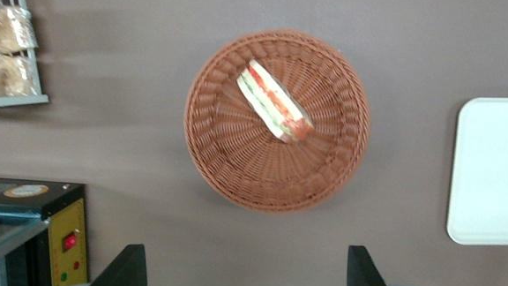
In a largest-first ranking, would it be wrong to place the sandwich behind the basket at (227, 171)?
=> no
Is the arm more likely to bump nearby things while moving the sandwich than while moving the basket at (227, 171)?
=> no
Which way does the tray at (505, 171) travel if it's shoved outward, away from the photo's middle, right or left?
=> right
